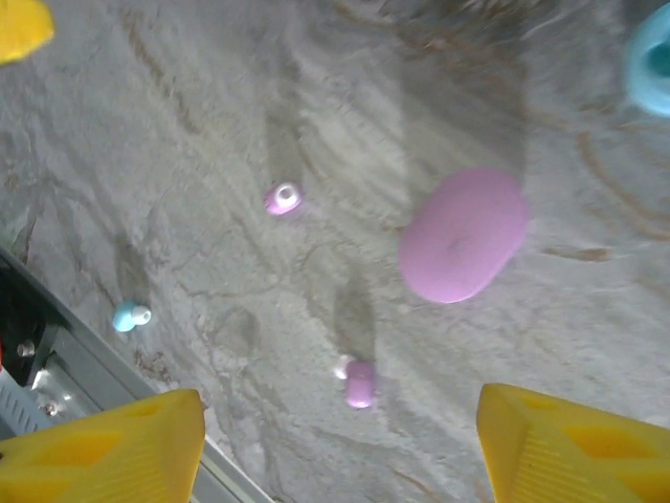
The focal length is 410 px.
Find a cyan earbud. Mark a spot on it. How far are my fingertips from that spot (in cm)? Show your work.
Where the fingertips would meet: at (341, 407), depth ≈ 9.3 cm
Cyan earbud: at (130, 314), depth ≈ 27.0 cm
Forward = object depth - fingertip depth = 27.0 - 9.3 = 17.7 cm
Right of the fingertips ≈ -13.8 cm
Down from the fingertips ≈ 0.6 cm
Straight-line distance = √(forward² + right² + down²) = √(17.7² + (-13.8)² + 0.6²) = 22.5 cm
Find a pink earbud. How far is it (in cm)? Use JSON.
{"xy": [283, 199], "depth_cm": 21.0}
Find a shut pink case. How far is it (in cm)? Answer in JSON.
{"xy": [464, 235], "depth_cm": 16.3}
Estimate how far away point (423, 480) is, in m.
0.196
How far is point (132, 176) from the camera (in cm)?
28.5
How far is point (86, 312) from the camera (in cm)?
30.5
